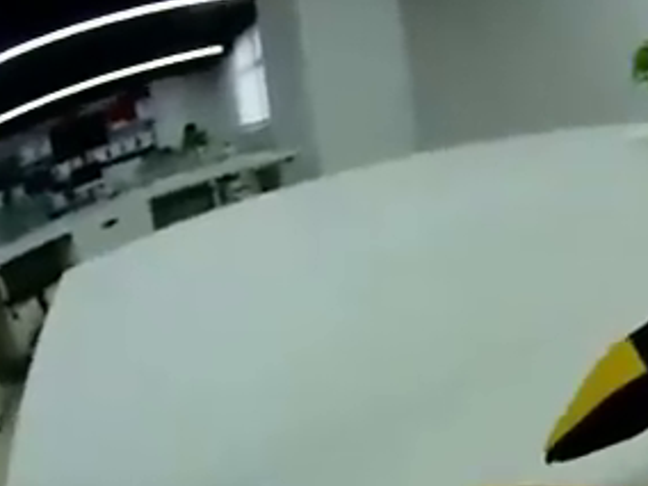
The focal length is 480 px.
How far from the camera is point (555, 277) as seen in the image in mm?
337

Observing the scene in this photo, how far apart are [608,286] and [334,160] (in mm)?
2634

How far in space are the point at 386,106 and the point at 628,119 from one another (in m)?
1.46

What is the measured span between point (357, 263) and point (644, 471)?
0.34 meters

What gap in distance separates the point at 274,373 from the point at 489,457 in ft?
0.51

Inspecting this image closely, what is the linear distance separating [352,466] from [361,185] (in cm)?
74.3

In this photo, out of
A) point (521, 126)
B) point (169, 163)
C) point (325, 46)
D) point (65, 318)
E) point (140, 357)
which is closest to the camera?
point (140, 357)

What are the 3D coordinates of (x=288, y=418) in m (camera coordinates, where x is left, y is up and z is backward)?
(0.022, -0.091, -0.246)

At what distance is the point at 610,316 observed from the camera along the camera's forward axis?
263 millimetres

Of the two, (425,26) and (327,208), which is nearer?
(327,208)

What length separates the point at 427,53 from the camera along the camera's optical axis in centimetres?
365.3

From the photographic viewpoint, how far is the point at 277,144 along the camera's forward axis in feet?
10.81

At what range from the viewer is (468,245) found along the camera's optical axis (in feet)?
1.48

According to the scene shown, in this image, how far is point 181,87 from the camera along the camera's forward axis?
5398 mm

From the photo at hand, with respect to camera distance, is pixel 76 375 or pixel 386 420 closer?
pixel 386 420

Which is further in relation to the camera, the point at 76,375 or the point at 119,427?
the point at 76,375

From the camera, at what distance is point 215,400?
28.3 cm

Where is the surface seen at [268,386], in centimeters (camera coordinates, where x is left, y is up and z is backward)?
(3.6, -8.5, -28.4)

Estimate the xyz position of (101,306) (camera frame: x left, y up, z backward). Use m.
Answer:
(0.285, -0.064, -0.562)

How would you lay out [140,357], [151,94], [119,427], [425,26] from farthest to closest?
[151,94] > [425,26] > [140,357] > [119,427]

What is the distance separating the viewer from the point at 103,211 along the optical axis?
6.999ft

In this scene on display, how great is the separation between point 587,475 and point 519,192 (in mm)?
530

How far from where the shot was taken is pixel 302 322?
36.2 cm
